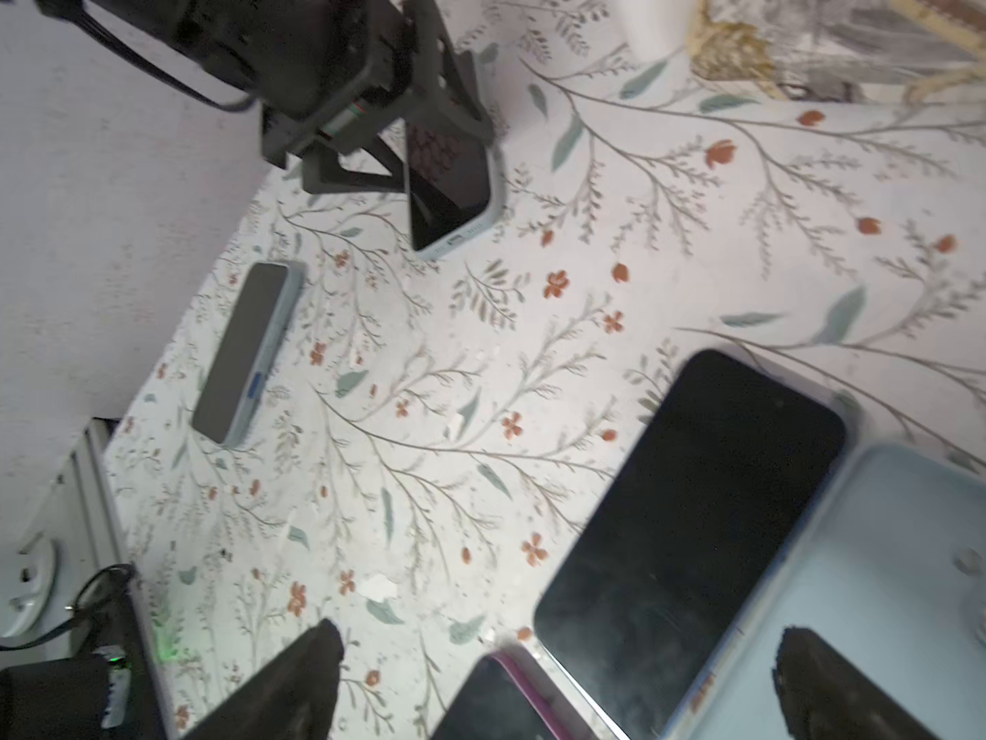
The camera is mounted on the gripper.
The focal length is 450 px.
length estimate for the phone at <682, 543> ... 14.7 cm
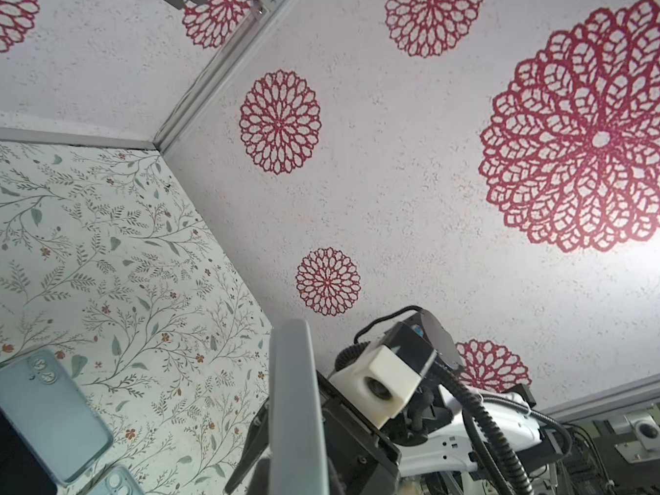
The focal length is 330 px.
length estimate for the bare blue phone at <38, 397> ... 14.4 cm
